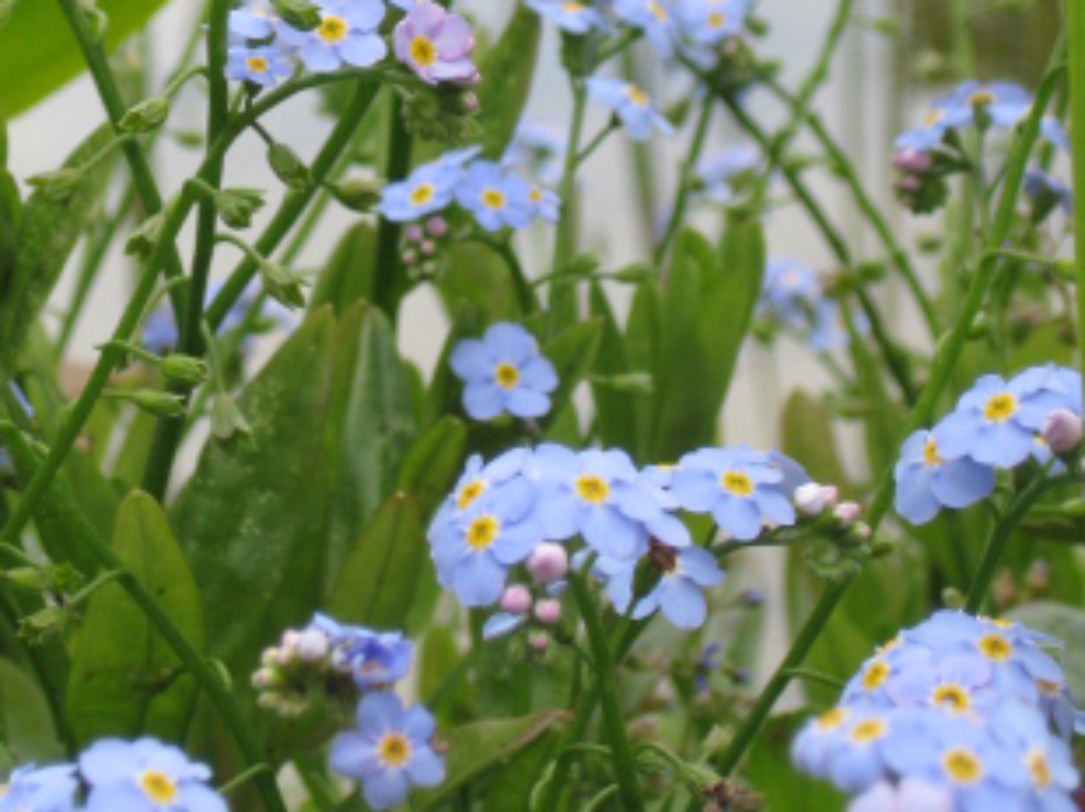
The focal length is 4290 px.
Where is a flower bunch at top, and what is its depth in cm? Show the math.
Location: (607, 523)
Opposite edges: (432, 537), (792, 505)
Span in pixels = √((792 − 432)² + (537 − 505)²) = 361 px
Physical span ≈ 2.9 cm
Depth = focal length × physical span ÷ span in pixels = 4290 × 2.9 ÷ 361 = 34.5 cm
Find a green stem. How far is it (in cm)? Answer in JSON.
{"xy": [621, 740], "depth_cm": 36.0}
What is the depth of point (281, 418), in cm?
40.3
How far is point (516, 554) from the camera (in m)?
0.34
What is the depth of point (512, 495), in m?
0.34
